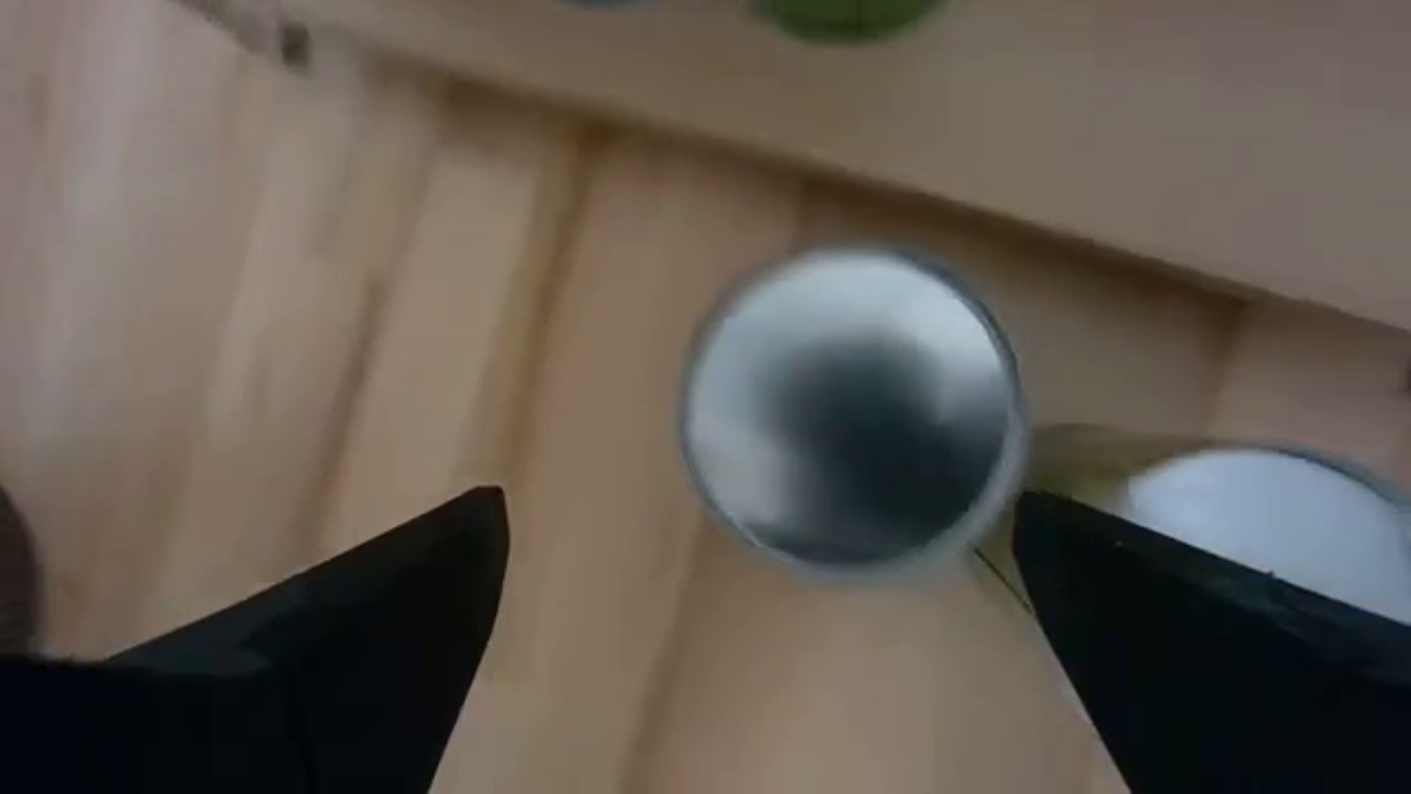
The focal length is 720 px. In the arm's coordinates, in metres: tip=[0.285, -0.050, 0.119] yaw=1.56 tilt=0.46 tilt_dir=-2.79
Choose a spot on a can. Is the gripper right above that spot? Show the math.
Can: pixel (849, 406)
Spot straight below the gripper: (790, 512)
Gap right in the picture ≈ 0.013 m
Gap up in the picture ≈ 0.021 m
Picture right, in the arm's axes = (cos(yaw), sin(yaw)) = (cos(1.56), sin(1.56)) = (0.011, 1.000)
Picture up, in the arm's axes = (-sin(yaw), cos(yaw)) = (-1.000, 0.011)
Move = gap right × picture right + gap up × picture up = 0.013 × (0.011, 1.000) + 0.021 × (-1.000, 0.011) = (-0.021, 0.013) m
New position = tip + move = (0.285, -0.050) + (-0.021, 0.013) = (0.264, -0.037) m
Length of the move = √((-0.021)² + 0.013²) = 0.025 m
Lined up (within 0.02 m)? 0.025 ≥ 0.02, so no
